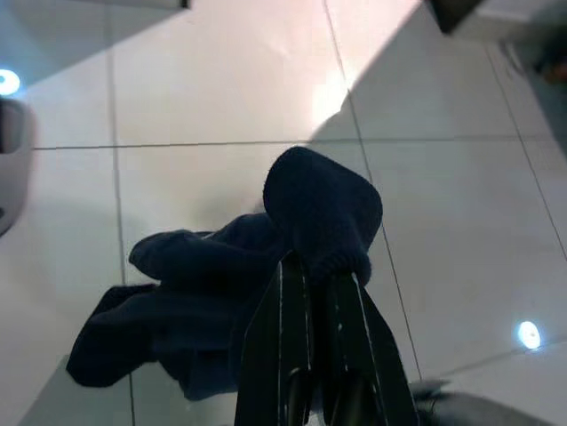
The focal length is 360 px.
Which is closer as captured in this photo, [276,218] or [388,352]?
[388,352]

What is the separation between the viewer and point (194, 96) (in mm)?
761

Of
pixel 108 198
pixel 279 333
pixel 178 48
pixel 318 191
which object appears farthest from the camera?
pixel 178 48

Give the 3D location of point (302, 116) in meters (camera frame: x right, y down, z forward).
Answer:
(0.042, -0.215, 0.809)

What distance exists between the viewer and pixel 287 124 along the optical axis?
79.6cm

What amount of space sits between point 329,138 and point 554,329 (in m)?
0.73

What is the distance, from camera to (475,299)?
0.83 meters

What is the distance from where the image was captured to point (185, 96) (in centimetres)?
75.5

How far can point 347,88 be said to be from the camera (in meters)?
0.87

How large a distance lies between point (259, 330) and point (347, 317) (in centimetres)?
1.8

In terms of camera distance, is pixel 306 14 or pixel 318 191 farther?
pixel 306 14

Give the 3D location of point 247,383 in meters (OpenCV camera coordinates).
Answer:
(-0.007, 0.031, 0.066)

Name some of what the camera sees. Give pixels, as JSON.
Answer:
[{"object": "dark navy garment", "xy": [221, 302]}]

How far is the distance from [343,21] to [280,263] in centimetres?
98.8

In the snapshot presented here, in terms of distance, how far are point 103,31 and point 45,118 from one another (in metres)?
0.24

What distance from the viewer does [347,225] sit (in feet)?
0.30

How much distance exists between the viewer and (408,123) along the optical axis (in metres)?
0.90

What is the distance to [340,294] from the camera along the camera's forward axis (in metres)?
0.08
